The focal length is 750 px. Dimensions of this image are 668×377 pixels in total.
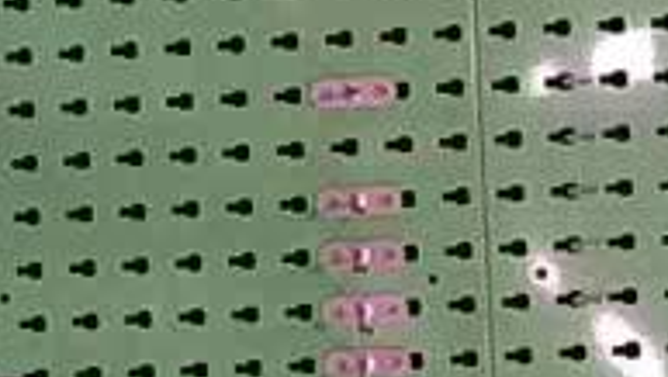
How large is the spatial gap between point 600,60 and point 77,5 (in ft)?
1.629

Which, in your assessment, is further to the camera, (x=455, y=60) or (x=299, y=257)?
(x=299, y=257)

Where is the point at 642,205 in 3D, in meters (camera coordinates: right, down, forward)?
(0.283, 0.016, 0.670)

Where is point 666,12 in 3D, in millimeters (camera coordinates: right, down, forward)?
(305, -161, 651)

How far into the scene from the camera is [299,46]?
68.5 cm

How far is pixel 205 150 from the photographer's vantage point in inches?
27.48

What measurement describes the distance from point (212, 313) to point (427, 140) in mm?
254

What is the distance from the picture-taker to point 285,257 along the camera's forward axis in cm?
71.5

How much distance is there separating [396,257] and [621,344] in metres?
0.221

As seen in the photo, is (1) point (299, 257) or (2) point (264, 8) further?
(1) point (299, 257)

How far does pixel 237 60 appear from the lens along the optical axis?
0.688m

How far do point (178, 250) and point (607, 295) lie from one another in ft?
1.309

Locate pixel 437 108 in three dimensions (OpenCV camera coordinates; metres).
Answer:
(0.096, -0.074, 0.677)

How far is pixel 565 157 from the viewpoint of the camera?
671 mm

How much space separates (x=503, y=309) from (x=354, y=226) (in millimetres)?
156

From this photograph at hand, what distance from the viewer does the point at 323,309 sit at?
70.2cm

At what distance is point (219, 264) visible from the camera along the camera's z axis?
708 mm

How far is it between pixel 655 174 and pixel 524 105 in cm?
13.6

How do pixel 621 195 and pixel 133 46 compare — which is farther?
pixel 133 46

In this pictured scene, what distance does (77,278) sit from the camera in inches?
28.30

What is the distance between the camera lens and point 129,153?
0.728 meters
